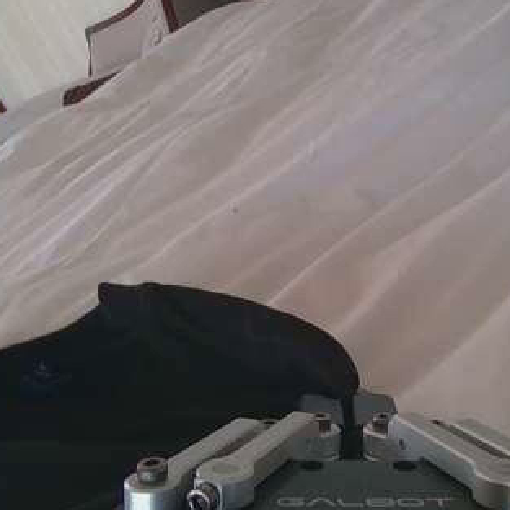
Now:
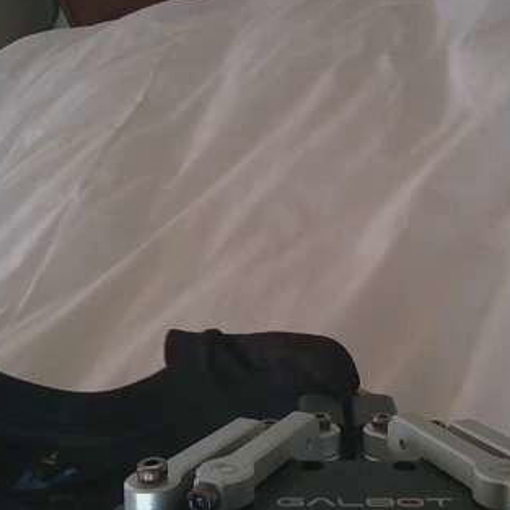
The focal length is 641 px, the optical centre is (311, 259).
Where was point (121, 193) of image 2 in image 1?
[297, 50]
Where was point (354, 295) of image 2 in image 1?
[471, 47]
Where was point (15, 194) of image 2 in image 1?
[216, 69]
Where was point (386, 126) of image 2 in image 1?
out of view
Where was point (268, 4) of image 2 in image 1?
out of view
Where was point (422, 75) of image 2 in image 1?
out of view
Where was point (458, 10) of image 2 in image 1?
out of view
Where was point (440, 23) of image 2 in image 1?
out of view
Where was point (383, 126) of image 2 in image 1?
out of view
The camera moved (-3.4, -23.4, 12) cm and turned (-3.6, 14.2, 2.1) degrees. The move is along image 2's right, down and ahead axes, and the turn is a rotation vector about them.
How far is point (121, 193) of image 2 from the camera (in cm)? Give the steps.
In image 1: (297, 50)
Lens distortion: small
Without the rotation = (297, 50) rotated by (3.6, -14.2, -2.1) degrees = (122, -1)
Disparity in y = -1 − 193 = -194 px
Pixels from centre = -1 − 259 = -260 px
Depth = (focal length × move down − pixels from centre × move ahead) ÷ disparity = (641 × (-23.4) − (-260) × 12) ÷ (-194) = (-14999.4 − (-3120)) ÷ (-194) = -11879.4 ÷ (-194) = 61.2 cm
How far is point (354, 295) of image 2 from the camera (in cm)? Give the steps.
In image 1: (471, 47)
Lens distortion: small
Without the rotation = (471, 47) rotated by (3.6, -14.2, -2.1) degrees = (302, 5)
Disparity in y = 5 − 295 = -290 px
Pixels from centre = 5 − 259 = -254 px
Depth = (focal length × move down − pixels from centre × move ahead) ÷ disparity = (641 × (-23.4) − (-254) × 12) ÷ (-290) = (-14999.4 − (-3048)) ÷ (-290) = -11951.4 ÷ (-290) = 41.2 cm
